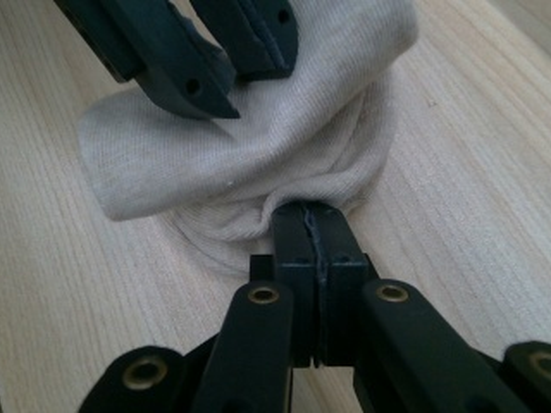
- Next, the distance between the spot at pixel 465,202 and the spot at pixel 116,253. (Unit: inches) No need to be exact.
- 4 in
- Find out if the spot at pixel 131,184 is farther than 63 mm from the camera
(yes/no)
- Yes
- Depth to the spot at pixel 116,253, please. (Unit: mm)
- 117 mm
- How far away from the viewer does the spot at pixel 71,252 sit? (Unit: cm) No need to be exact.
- 12 cm
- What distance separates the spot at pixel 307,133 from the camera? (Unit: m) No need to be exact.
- 0.08 m
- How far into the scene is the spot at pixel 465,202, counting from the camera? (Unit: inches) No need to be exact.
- 4 in
